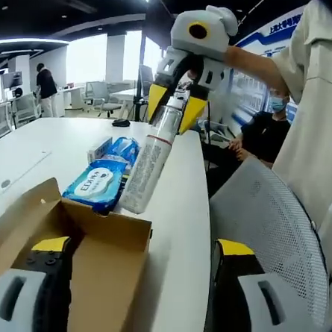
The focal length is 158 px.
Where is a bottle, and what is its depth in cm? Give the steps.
Location: (150, 164)
Edges: (129, 211), (174, 108)
Size in pixels = √((174 − 129)² + (211 − 108)²) = 112 px
Actual size ≈ 12.1 cm
Depth = focal length × actual size / size in pixels = 158 × 12.1 / 112 = 17.1 cm
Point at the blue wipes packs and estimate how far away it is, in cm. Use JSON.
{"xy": [95, 183], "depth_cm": 34.1}
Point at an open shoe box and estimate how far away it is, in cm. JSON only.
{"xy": [103, 265], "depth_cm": 22.2}
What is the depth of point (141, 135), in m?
0.710
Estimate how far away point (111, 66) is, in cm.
377.1
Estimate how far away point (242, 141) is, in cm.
101.3
